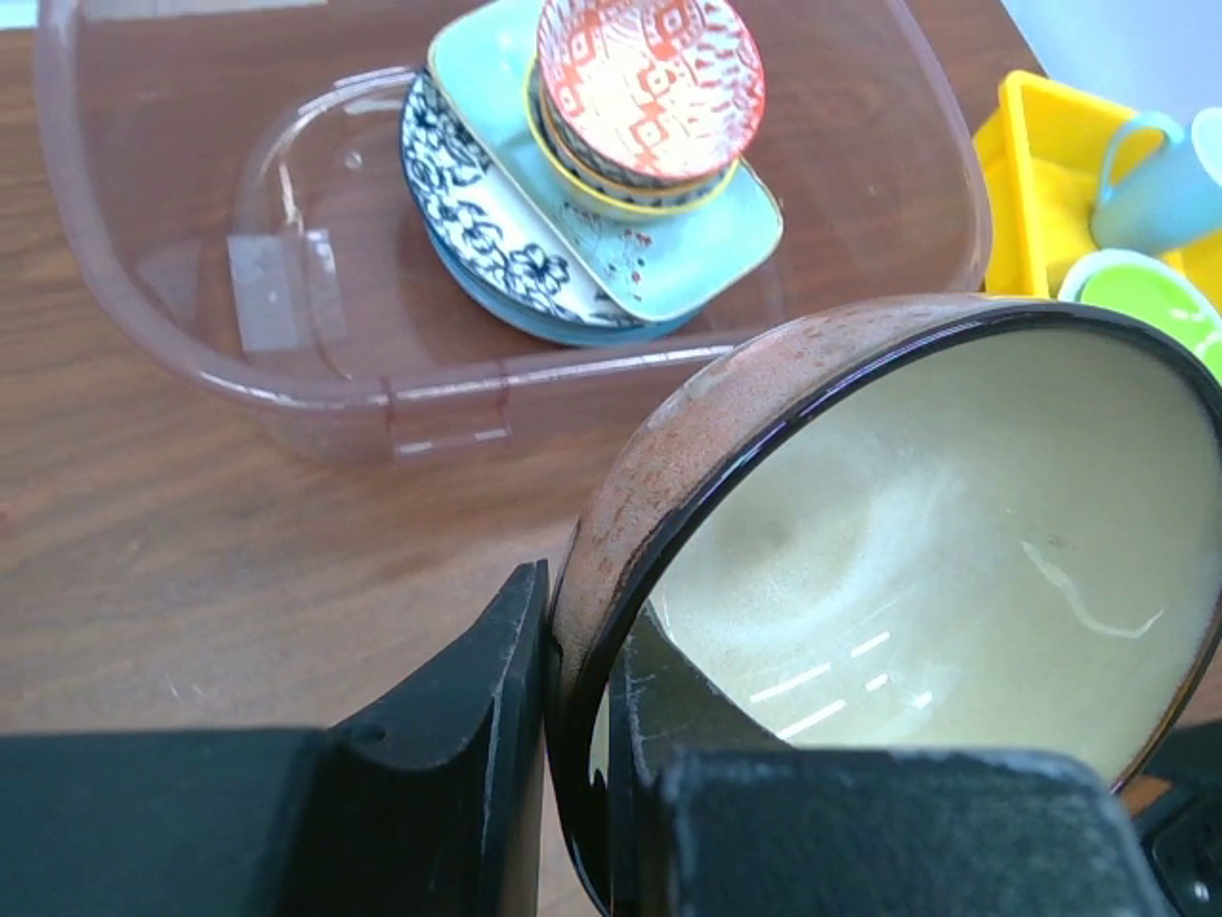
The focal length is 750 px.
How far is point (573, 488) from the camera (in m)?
0.441
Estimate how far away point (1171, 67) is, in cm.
65.7
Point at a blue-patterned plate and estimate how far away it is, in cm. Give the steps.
Position in the image: (493, 234)
Edge pixels: (401, 123), (579, 325)
Span in pixels = √((579 - 401)² + (325 - 123)²) = 269 px
True span ≈ 15.0 cm
Distance = focal length × true span / span in pixels = 750 × 15.0 / 269 = 41.8 cm
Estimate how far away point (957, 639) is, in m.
0.171
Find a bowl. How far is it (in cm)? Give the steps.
Position in the image: (655, 81)
Edge pixels: (547, 90), (764, 90)
Span in pixels = 764 - 547 = 217 px
True span ≈ 11.1 cm
Distance = focal length × true span / span in pixels = 750 × 11.1 / 217 = 38.4 cm
